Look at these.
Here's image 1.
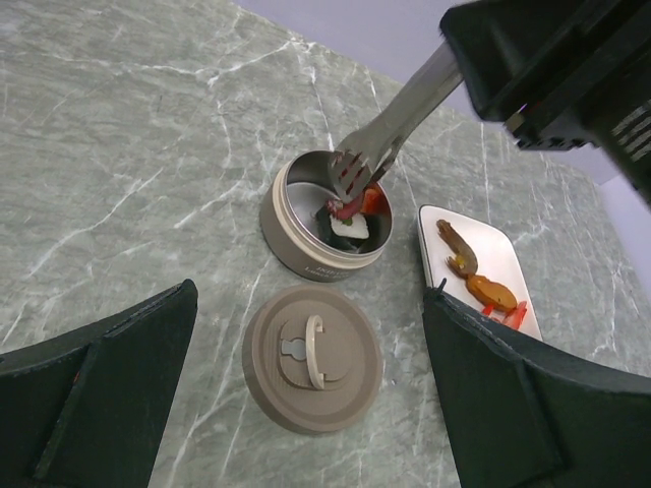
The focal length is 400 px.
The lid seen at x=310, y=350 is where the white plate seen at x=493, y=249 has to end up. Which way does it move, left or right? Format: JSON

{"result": "left"}

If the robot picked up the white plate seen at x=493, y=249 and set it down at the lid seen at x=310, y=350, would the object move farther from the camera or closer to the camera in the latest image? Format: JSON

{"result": "closer"}

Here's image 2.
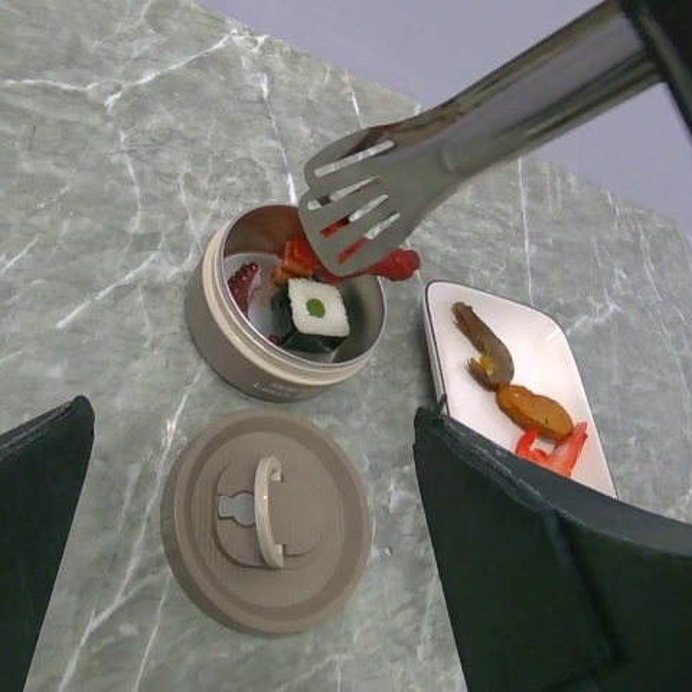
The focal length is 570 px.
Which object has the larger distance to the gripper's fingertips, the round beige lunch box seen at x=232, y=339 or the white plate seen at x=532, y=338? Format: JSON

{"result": "white plate"}

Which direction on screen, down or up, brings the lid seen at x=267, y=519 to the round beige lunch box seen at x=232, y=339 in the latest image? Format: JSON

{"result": "up"}

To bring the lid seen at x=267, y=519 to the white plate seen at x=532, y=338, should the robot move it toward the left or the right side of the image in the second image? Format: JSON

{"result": "right"}

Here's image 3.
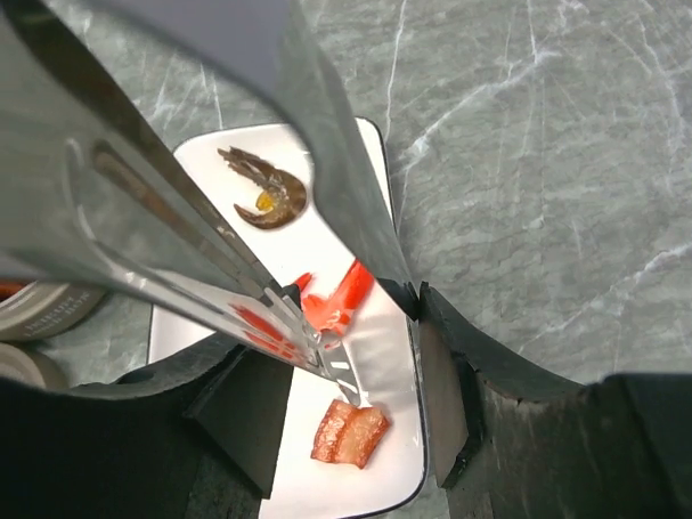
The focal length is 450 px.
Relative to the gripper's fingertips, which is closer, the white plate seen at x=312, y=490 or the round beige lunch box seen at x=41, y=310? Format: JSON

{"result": "white plate"}

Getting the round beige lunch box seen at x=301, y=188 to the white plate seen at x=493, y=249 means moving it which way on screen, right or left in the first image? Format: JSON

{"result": "right"}

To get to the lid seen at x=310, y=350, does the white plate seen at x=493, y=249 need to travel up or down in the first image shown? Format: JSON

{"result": "down"}

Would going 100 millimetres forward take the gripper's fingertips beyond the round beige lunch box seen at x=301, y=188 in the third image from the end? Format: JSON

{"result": false}

